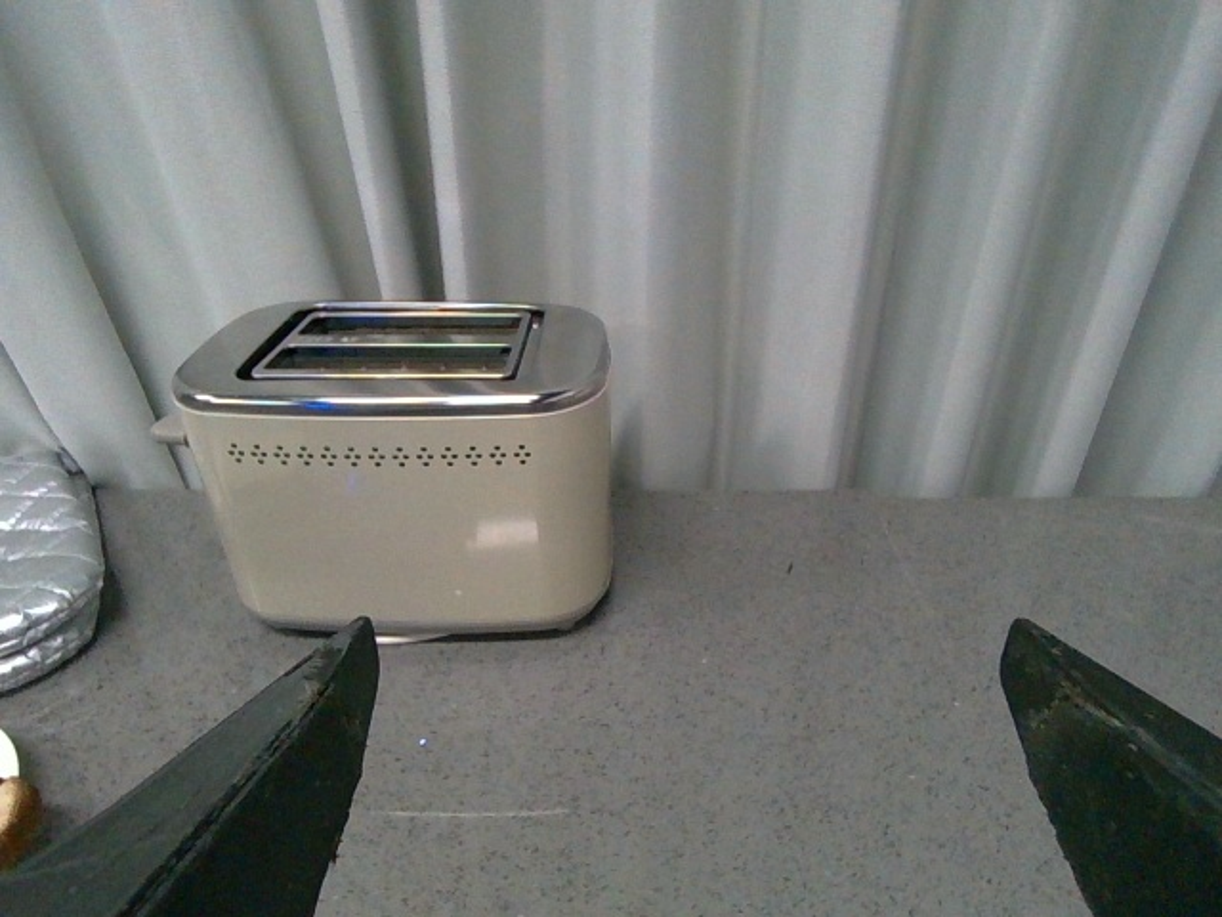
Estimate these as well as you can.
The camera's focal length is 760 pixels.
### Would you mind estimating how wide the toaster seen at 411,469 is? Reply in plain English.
Something like 23.7cm.

